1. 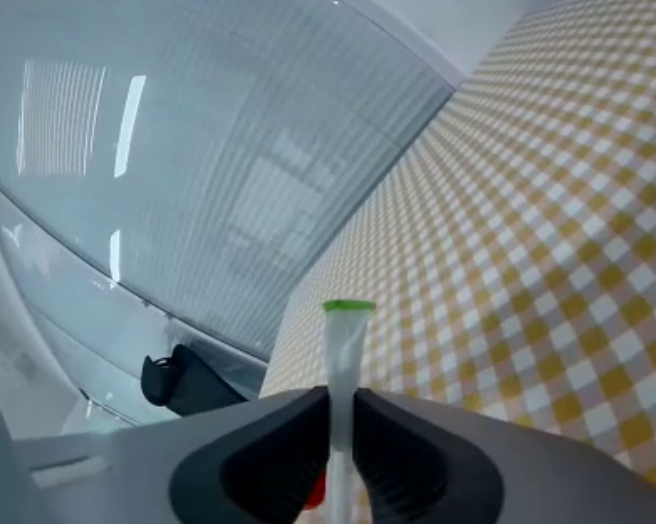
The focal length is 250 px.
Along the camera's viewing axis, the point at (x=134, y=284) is 33.1 inches out.
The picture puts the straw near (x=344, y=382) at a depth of 3.8 inches.
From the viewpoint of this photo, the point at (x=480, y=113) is 9.7 inches away.
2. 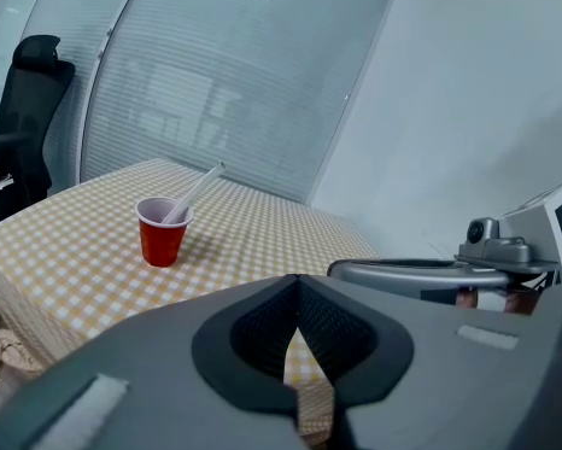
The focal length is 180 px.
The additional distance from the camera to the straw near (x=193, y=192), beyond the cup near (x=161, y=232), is 1.5 inches.
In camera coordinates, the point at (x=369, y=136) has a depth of 24.4 inches.
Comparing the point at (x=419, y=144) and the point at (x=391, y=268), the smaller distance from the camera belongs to the point at (x=391, y=268).
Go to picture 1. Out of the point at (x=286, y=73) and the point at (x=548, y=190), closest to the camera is the point at (x=548, y=190).
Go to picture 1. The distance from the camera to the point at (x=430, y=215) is 9.5 inches.
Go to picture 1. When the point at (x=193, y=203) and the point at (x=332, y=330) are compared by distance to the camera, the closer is the point at (x=332, y=330).
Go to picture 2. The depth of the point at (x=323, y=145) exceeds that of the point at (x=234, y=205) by 6.4 inches.
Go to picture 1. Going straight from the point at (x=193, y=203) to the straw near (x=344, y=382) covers 25.7 inches.
